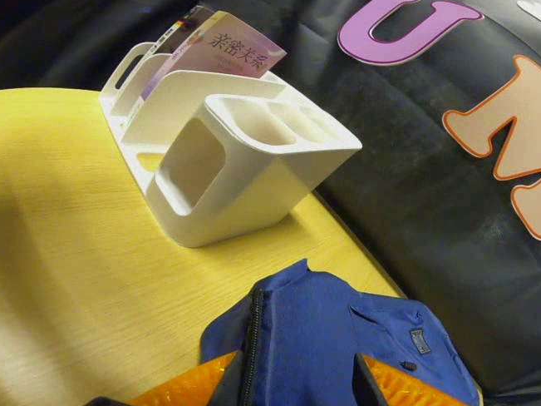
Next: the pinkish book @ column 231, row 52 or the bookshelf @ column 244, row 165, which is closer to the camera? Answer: the bookshelf
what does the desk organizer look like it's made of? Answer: it looks like it's made of plastic.
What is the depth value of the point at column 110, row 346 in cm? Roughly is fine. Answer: 15 centimetres
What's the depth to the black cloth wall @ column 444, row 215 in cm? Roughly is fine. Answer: 49 centimetres
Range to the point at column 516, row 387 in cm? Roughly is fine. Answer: 35 centimetres
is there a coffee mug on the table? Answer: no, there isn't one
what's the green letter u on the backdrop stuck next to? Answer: the letter u is actually purple, not green, and it's near an orange-tan letter.
